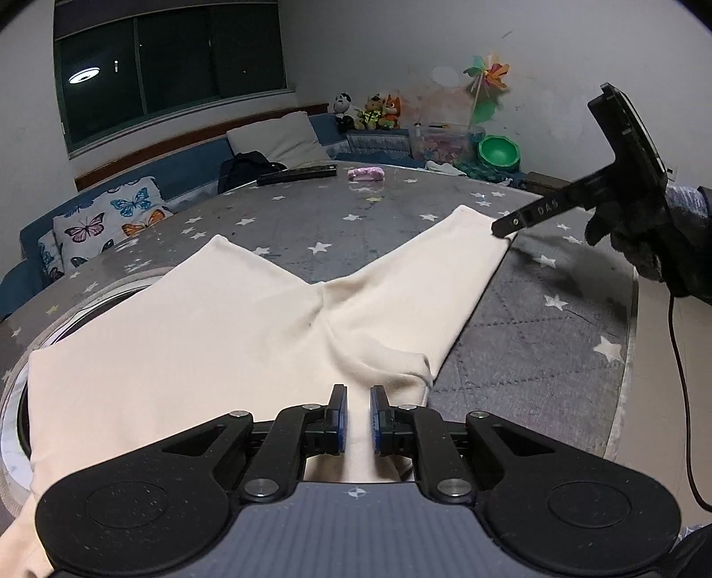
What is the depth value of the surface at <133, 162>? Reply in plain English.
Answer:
The camera sees the surface at <133, 162> at a depth of 156.4 centimeters.
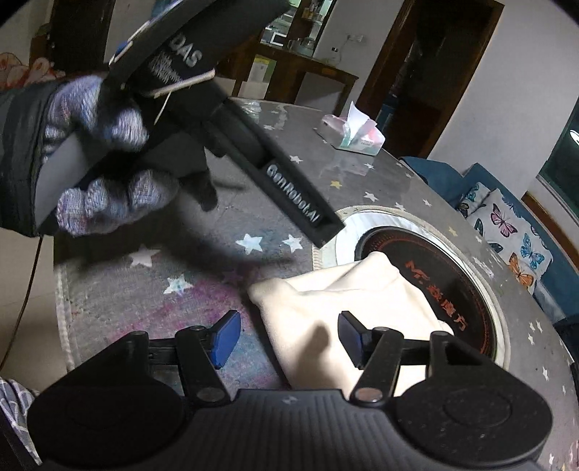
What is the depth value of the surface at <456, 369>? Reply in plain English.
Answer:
The camera sees the surface at <456, 369> at a depth of 5.9 centimeters.
